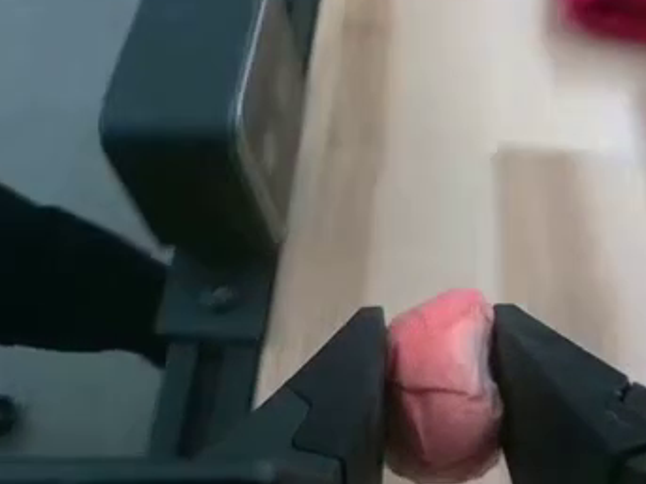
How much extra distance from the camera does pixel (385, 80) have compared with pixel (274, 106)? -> About 51 millimeters further away.
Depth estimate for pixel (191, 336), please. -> The camera is 142 millimeters from pixel (191, 336).
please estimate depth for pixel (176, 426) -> Pixel (176, 426) sits about 136 millimeters away.
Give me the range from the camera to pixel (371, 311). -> I'd say 105 millimeters.
